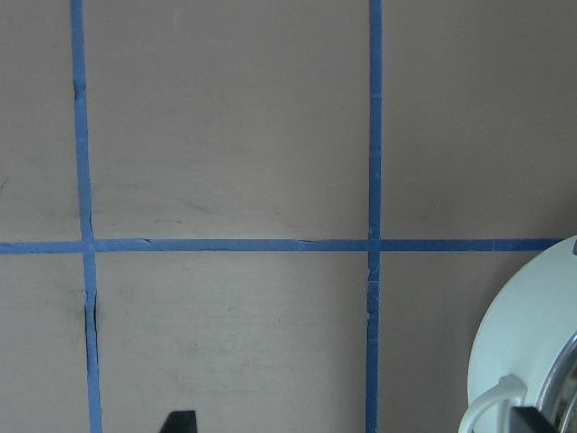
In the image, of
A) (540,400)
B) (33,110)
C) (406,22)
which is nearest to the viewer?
(540,400)

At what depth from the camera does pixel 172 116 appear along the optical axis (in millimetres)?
421

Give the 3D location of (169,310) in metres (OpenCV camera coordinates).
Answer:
(-0.101, 0.079, 0.432)

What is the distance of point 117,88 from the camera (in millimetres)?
423

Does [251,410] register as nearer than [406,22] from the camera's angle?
No

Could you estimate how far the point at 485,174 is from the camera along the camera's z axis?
405 millimetres

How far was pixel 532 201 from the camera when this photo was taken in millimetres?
404

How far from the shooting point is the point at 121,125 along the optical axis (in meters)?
0.42

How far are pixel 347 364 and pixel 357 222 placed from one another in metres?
0.12

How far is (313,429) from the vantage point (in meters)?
0.43

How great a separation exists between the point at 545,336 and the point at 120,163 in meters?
0.34

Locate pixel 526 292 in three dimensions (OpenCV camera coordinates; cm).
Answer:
(16.6, 5.3, 34.7)

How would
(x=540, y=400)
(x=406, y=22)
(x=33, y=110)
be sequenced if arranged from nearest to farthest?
(x=540, y=400)
(x=406, y=22)
(x=33, y=110)

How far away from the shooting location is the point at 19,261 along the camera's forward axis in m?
0.44

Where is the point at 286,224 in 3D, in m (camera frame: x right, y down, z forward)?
(-0.001, 0.006, 0.420)

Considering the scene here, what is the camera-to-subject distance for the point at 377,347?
1.381ft

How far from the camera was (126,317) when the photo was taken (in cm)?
43.5

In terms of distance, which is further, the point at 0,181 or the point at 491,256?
the point at 0,181

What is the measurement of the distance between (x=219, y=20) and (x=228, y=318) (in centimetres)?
24.2

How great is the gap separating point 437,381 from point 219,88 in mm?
302

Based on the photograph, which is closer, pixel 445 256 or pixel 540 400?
pixel 540 400

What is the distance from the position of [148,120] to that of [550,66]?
32.3 cm

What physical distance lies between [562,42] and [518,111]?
62 millimetres
